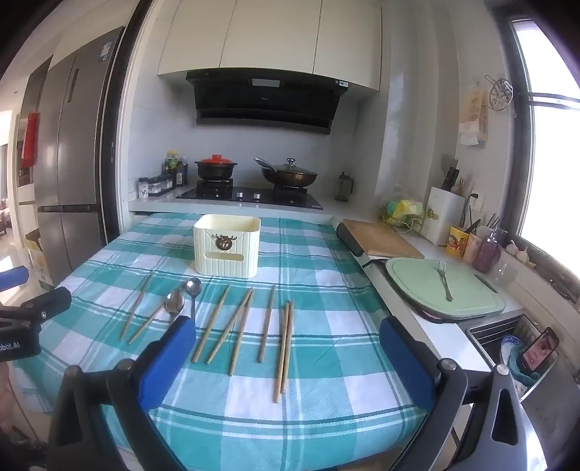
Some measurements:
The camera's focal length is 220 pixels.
Give an estimate of the distance between pixel (212, 259) and pixel (359, 84). (in cm) Answer in JSON. -> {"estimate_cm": 115.9}
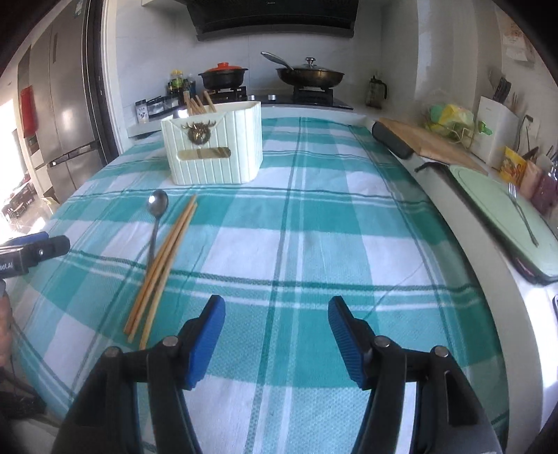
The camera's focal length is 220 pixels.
Give an estimate of the distance between pixel (148, 258) and pixel (117, 309). (in cm) Answer in JSON. -> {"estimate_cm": 7.6}
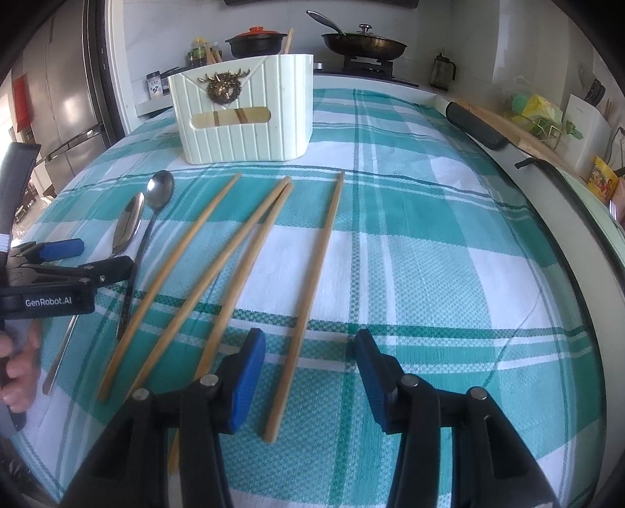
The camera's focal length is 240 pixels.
Give an estimate of the distance between pixel (314, 69) and pixel (243, 444). (in cm) Answer in JSON. -> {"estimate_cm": 89.3}
